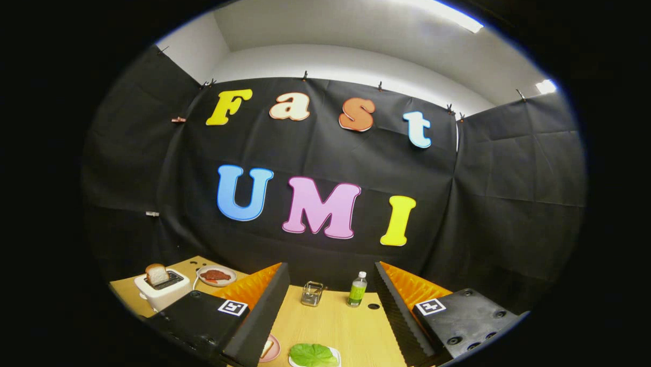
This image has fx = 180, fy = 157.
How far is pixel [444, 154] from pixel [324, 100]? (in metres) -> 0.861 metres
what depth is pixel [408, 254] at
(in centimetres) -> 82.4 centimetres
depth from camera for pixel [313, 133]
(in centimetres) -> 93.6 centimetres
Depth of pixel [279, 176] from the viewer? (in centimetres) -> 87.9 centimetres
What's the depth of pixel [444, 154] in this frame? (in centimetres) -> 92.2 centimetres
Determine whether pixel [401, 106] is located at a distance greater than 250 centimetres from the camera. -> no
